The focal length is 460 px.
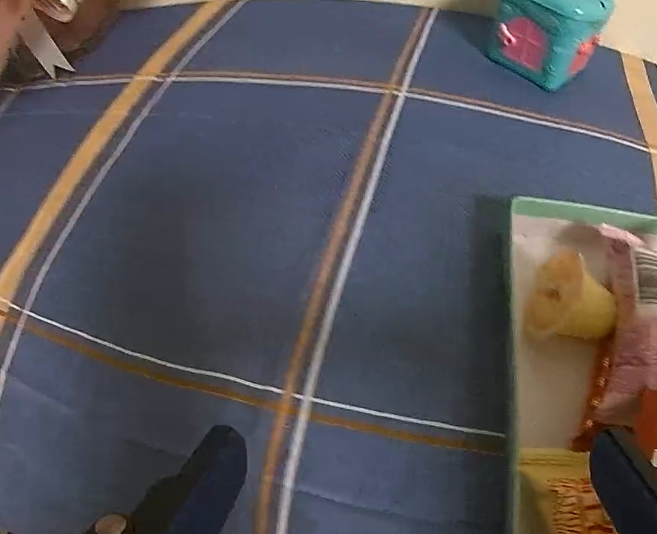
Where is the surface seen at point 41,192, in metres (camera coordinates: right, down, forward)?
(-0.233, -0.063, 0.308)

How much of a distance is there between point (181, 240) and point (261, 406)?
0.114m

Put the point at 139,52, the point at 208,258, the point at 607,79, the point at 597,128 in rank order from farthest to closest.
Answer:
the point at 139,52, the point at 607,79, the point at 597,128, the point at 208,258

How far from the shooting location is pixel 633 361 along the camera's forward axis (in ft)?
0.520

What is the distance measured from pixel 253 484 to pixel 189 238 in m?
0.145

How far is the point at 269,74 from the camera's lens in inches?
13.52

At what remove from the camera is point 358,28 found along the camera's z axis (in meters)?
0.374

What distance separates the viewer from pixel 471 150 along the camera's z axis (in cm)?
28.2

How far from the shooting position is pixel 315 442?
199 mm

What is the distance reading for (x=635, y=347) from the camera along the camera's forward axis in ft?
0.527

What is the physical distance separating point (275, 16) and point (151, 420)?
373 mm

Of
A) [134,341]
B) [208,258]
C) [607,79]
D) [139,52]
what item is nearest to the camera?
[134,341]

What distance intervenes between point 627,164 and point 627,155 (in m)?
0.011

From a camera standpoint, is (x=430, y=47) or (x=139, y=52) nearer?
(x=430, y=47)

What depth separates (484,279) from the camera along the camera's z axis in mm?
233

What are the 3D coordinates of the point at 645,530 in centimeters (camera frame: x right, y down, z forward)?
(6.1, 5.3, 6.3)

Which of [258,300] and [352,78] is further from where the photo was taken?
[352,78]

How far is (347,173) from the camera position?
0.915ft

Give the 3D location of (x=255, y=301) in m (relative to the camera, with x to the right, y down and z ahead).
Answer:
(-0.039, 0.018, 0.240)

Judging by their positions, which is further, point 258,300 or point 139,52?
point 139,52

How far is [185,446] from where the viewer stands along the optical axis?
0.203m

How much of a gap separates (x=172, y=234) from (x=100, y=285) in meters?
0.055

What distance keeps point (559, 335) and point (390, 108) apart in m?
0.197
